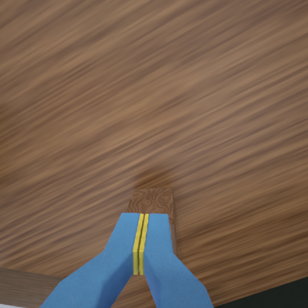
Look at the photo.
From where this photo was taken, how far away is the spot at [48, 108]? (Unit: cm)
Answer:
Roughly 18.8 centimeters.
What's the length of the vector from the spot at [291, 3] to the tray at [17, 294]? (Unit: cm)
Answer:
Roughly 38.0 centimeters.
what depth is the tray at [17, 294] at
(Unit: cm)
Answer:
Roughly 23.4 centimeters.
